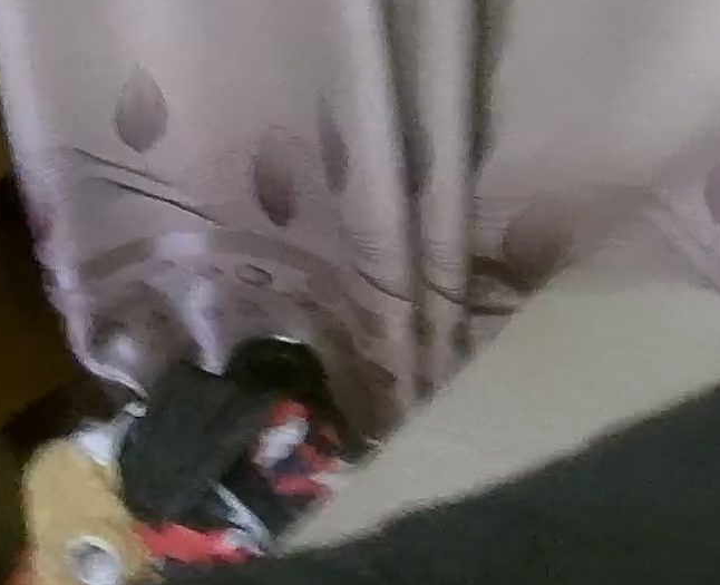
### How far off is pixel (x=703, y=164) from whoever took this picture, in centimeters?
I'd say 60 cm.

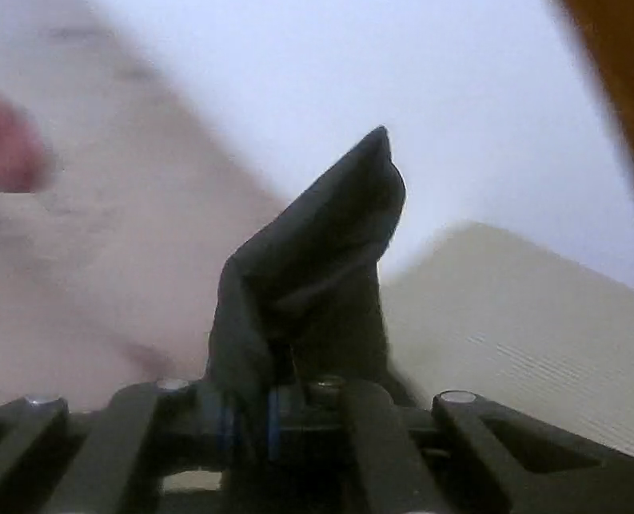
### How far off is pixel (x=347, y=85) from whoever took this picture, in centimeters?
I'd say 64 cm.

